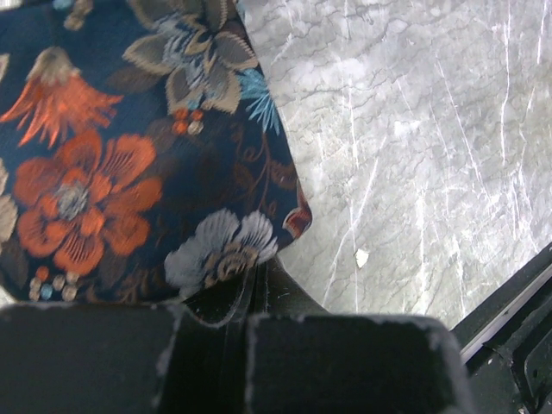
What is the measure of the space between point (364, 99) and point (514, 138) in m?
0.149

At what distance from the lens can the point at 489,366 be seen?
0.225 meters

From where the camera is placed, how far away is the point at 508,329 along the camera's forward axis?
9.41 inches

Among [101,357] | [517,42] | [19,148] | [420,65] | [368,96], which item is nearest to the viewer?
[101,357]

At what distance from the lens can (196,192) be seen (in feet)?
0.310

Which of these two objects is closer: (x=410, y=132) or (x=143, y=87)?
(x=143, y=87)

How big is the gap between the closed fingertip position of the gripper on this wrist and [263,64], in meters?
0.088

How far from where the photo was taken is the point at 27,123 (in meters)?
0.089

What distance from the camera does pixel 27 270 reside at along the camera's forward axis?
0.091m

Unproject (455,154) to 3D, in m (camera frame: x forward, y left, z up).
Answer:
(0.223, -0.120, 0.036)

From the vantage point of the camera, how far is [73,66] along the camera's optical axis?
8.8 centimetres

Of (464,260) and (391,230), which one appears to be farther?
(464,260)

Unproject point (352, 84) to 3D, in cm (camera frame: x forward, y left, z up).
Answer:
(18.6, -4.3, 6.9)

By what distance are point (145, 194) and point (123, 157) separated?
1.1 centimetres

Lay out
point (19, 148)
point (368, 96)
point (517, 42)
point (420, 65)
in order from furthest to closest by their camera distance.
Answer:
point (517, 42), point (420, 65), point (368, 96), point (19, 148)

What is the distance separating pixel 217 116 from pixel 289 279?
5.2cm

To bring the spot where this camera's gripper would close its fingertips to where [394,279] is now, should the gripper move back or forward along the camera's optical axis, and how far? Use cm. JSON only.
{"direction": "forward", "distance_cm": 4.3}

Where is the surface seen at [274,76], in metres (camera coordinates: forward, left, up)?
(0.164, 0.000, 0.065)

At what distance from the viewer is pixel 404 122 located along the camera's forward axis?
20.3 centimetres

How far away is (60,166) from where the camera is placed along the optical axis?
91 mm

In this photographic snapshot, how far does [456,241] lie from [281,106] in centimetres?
14.5

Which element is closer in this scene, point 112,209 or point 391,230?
point 112,209

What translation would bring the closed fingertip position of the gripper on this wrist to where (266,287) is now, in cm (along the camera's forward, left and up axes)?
(-5.7, -0.3, -0.4)

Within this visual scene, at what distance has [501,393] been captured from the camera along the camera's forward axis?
22.7 centimetres

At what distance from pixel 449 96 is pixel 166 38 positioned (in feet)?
0.652

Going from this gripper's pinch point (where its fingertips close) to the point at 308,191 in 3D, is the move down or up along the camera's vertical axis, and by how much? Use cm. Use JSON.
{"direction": "up", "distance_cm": 2.6}

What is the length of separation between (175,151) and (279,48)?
101 mm
